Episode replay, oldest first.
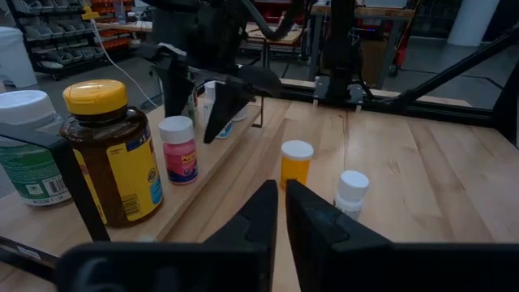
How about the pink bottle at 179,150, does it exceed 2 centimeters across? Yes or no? Yes
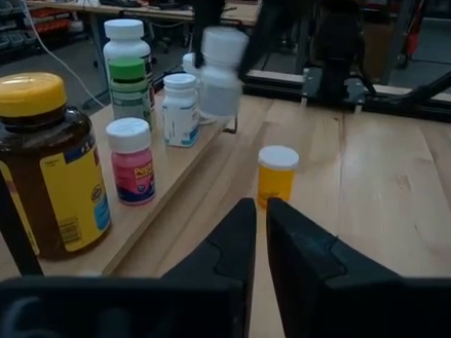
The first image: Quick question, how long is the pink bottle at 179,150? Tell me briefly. close to 8.3 centimeters
